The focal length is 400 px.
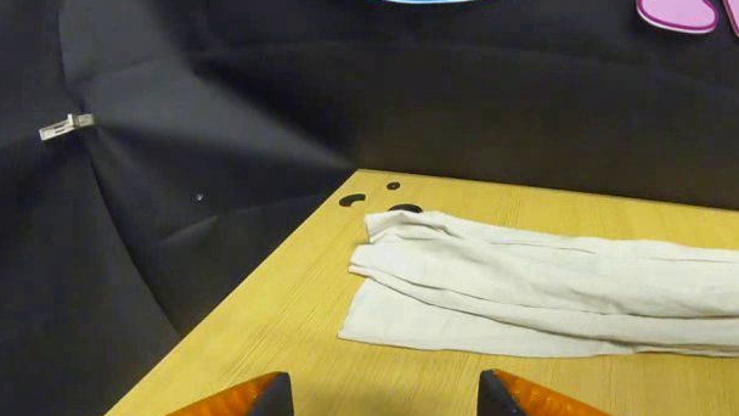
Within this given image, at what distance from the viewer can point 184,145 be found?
653 mm

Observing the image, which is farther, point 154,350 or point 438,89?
point 154,350

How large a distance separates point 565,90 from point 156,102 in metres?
0.67

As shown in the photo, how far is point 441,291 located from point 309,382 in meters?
0.18

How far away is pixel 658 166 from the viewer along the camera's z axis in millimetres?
471

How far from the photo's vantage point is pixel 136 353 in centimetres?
67.4

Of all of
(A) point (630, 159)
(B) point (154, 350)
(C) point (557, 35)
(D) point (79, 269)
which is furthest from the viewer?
(B) point (154, 350)

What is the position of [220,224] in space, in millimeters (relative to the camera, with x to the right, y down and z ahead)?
(-301, 38, 745)

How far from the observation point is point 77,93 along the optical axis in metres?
0.53

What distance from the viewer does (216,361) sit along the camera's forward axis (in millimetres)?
352

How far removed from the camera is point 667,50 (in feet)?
1.12

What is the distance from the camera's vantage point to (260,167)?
27.99 inches

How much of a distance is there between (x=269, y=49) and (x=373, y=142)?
0.25 meters

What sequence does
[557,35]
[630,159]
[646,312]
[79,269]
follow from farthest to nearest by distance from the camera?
[79,269] → [630,159] → [557,35] → [646,312]

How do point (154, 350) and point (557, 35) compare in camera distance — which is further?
point (154, 350)

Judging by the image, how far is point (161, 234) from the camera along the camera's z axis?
69.2cm

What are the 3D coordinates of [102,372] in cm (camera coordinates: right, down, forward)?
(-56.3, 39.2, 60.6)

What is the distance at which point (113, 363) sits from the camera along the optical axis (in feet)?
2.07

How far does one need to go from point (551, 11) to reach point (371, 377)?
19.57 inches

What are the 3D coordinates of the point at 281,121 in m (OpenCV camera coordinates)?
(-0.159, -0.177, 0.671)

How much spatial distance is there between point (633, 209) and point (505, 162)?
23.8 centimetres

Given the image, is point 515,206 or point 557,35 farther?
point 515,206

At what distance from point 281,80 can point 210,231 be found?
14.47 inches
